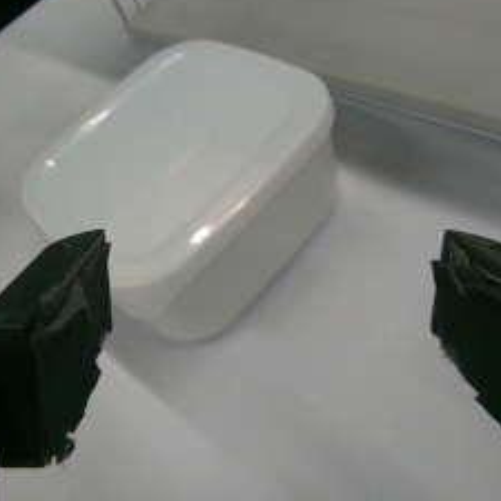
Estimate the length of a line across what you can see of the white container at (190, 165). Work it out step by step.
Real size ≈ 11.9 cm
Opposite edges: (115, 89), (287, 261)
Apparent size = √((287 - 115)² + (261 - 89)²) = 243 px
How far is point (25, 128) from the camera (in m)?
0.367
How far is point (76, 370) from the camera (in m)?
0.078
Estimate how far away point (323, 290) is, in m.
0.220
